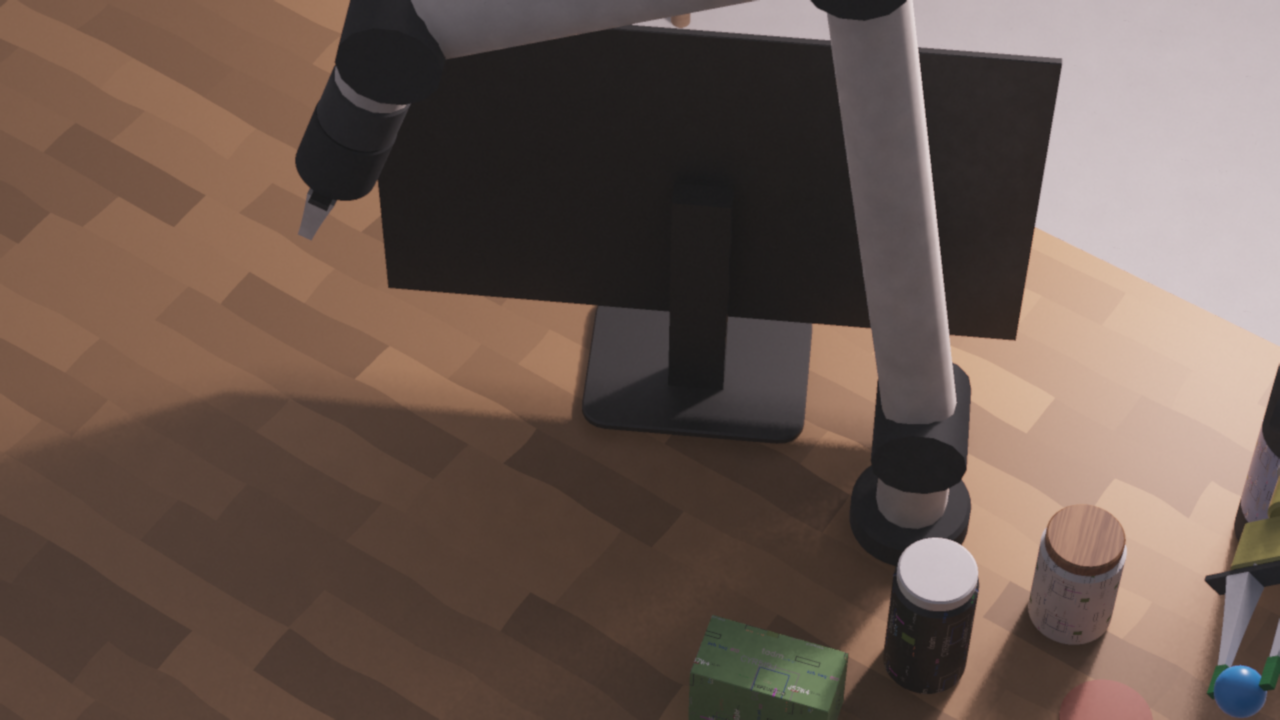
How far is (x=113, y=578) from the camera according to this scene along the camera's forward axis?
8.962 ft

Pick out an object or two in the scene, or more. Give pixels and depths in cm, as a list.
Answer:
- box (764, 676): 257.1 cm
- jar (1077, 574): 260.2 cm

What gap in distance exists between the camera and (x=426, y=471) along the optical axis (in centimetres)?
281.2

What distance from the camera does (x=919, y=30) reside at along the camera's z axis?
414.5 centimetres

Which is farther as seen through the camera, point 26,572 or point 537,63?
point 26,572

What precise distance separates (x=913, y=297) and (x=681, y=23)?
68.12 inches

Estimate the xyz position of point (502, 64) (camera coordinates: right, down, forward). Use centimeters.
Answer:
(-12.2, -26.3, 257.6)

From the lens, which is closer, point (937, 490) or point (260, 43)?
point (937, 490)

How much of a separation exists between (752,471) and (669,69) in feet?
1.486

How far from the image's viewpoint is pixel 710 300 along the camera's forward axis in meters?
2.759

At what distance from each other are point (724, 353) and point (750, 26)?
1.413 metres

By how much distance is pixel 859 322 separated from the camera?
280.2cm

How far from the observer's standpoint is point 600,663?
8.776 feet

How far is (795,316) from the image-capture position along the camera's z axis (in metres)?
2.805

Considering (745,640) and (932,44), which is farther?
(932,44)

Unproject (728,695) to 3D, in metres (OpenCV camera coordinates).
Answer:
(0.079, 0.299, 2.581)

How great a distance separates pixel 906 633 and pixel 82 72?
115.5 cm

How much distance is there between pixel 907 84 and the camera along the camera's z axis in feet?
7.508
